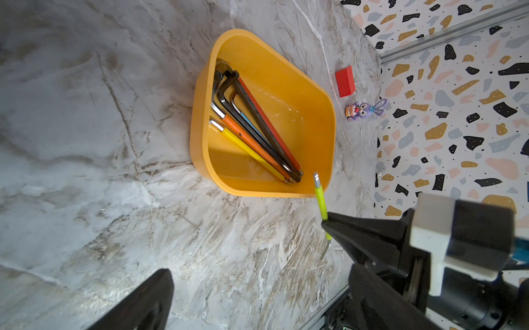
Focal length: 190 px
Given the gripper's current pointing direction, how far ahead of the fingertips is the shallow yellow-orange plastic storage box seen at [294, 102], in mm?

280 mm

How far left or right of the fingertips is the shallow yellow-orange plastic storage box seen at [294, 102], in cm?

5.9 cm to the right

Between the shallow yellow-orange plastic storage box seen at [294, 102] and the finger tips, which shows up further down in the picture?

the finger tips

